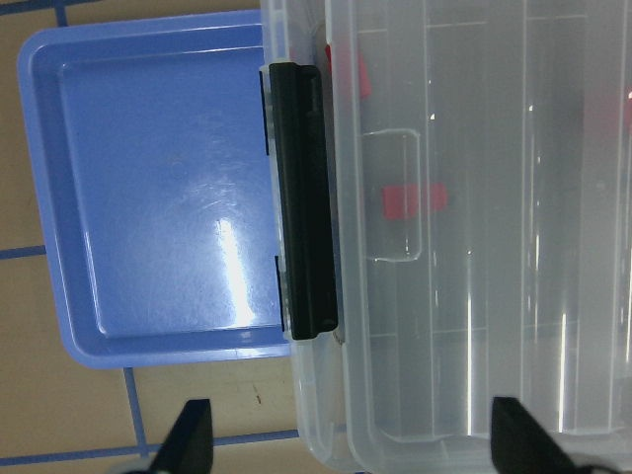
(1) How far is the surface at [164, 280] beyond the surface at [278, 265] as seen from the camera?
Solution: 0.171 meters behind.
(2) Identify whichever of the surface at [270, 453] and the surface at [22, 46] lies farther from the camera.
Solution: The surface at [270, 453] is further.
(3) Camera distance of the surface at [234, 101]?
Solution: It's 0.453 meters away.
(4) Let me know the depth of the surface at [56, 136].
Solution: Close to 0.451 meters.
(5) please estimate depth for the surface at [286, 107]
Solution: It's about 0.286 meters away.
